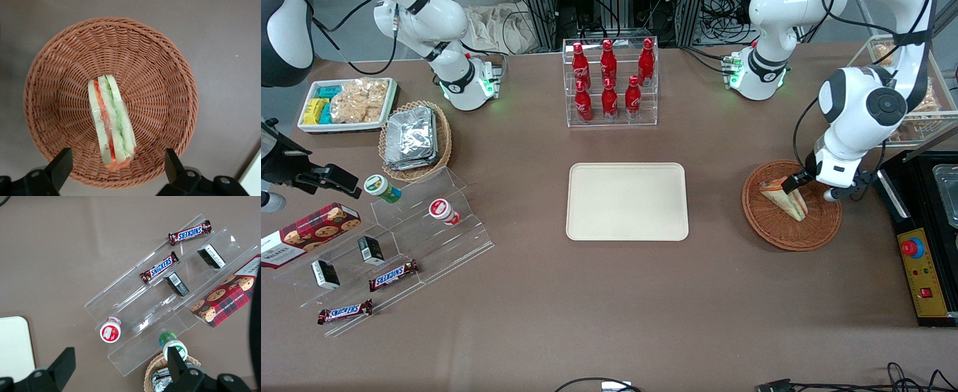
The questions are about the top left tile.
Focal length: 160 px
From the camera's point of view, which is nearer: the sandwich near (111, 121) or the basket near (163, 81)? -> The sandwich is nearer.
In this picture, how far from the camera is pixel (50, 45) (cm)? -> Its depth is about 24.9cm.
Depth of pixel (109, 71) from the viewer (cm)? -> Looks like 29.0cm.
